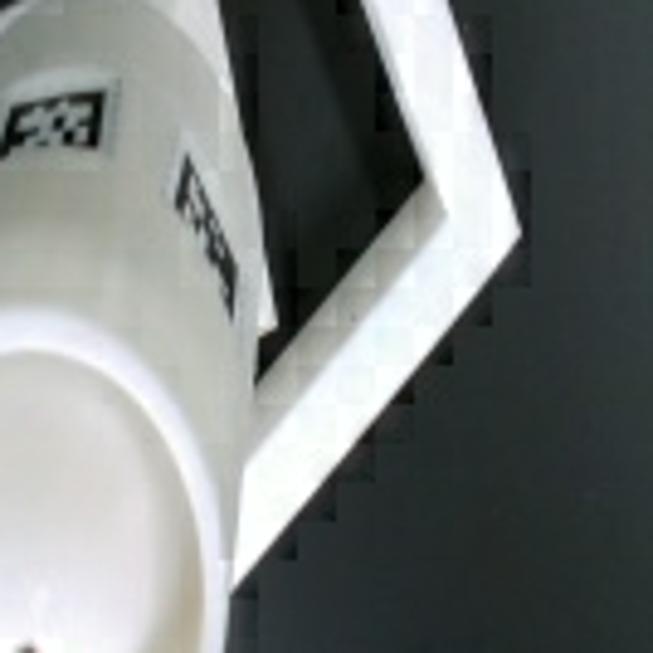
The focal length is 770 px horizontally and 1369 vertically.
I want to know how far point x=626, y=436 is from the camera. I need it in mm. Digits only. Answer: 323
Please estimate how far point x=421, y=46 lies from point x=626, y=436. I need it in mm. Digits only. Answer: 145
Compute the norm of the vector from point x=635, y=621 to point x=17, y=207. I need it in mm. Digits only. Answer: 296
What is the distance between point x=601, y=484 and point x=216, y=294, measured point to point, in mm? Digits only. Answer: 228
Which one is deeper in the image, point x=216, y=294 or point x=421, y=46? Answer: point x=421, y=46
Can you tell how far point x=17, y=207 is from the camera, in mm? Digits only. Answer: 134
